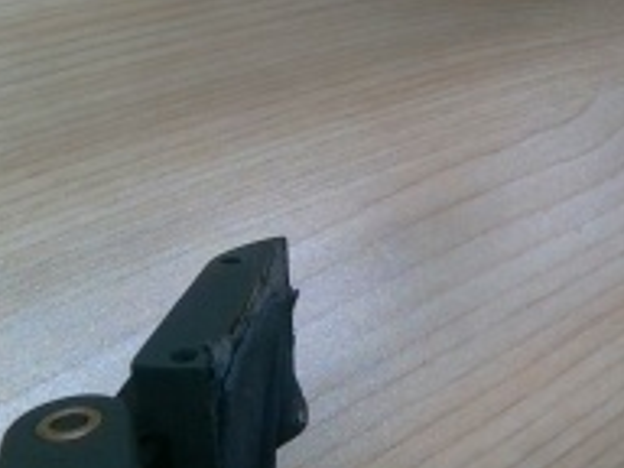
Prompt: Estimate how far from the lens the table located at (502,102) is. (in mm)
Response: About 180 millimeters

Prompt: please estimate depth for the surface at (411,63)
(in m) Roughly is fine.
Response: About 0.18 meters

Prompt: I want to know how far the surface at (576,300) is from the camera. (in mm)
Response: About 158 millimeters

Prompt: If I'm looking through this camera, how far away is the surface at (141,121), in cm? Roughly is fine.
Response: About 16 centimeters

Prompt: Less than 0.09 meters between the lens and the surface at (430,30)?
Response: Nope

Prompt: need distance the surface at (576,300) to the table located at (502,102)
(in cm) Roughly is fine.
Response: About 6 centimeters

